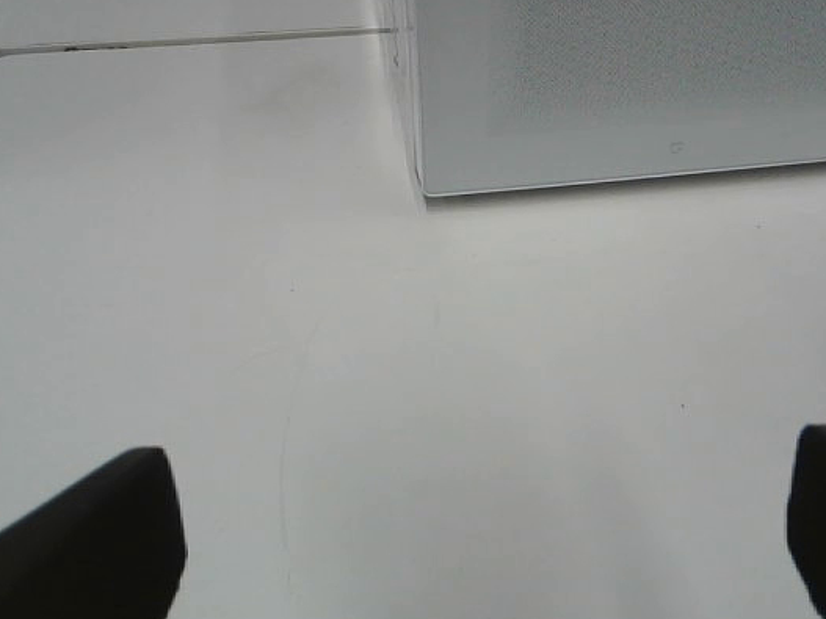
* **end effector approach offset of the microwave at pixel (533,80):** 39 centimeters.
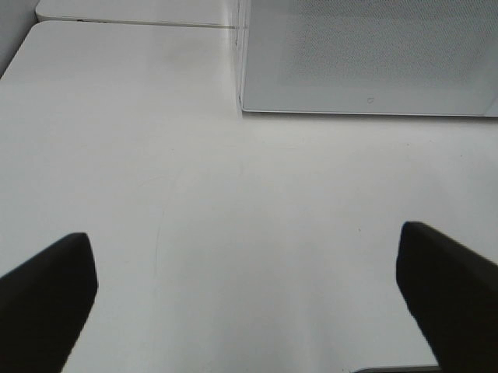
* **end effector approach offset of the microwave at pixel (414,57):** 39 centimeters.
